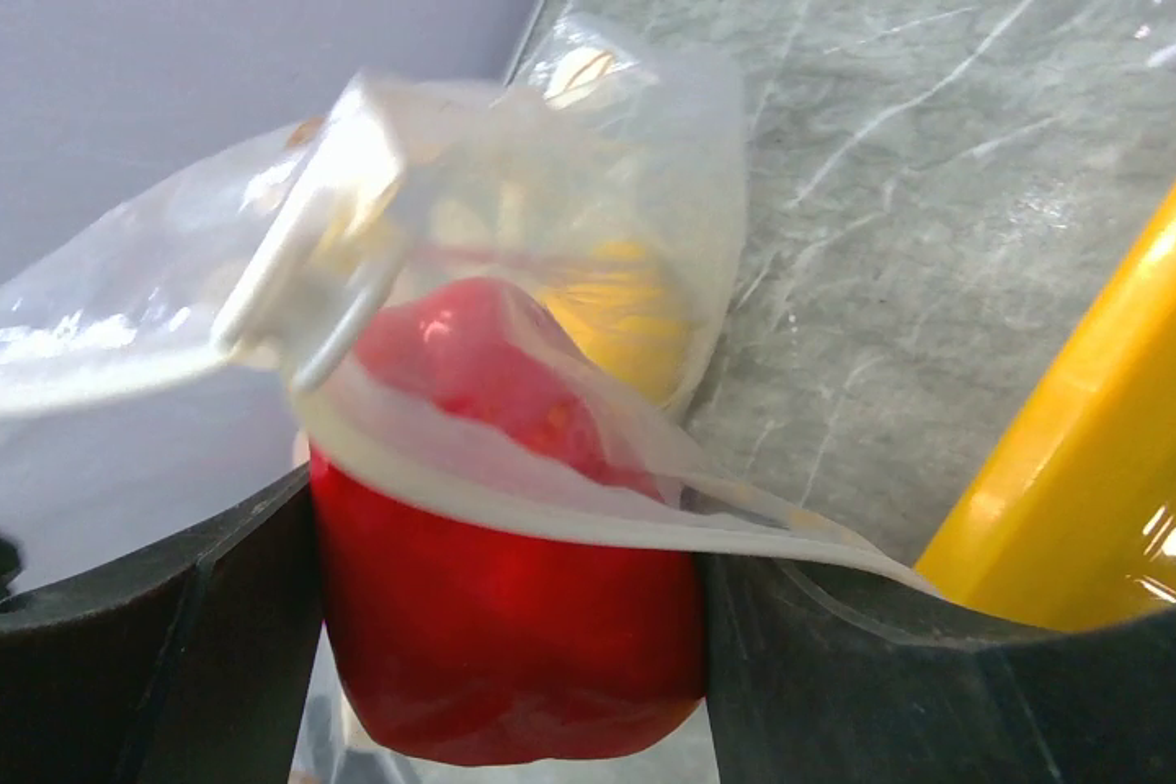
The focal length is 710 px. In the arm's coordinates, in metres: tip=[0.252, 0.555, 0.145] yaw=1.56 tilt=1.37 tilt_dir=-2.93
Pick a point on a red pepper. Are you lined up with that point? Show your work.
Red pepper: pixel (505, 621)
Spot straight below the gripper: (814, 548)
Gap right in the picture ≈ 0.024 m, ignoring height (the point only appears left of the landing spot because of the viewpoint)
Gap up in the picture ≈ -0.032 m
Picture right, in the arm's axes = (cos(yaw), sin(yaw)) = (cos(1.56), sin(1.56)) = (0.011, 1.000)
Picture up, in the arm's axes = (-sin(yaw), cos(yaw)) = (-1.000, 0.011)
Move = gap right × picture right + gap up × picture up = 0.024 × (0.011, 1.000) + (-0.032) × (-1.000, 0.011) = (0.032, 0.024) m
Goal = tip + move = (0.252, 0.555) + (0.032, 0.024) = (0.284, 0.579) m
Length of the move = √(0.032² + 0.024²) = 0.040 m
Lined up (within 0.02 m)? 0.040 ≥ 0.02, so no
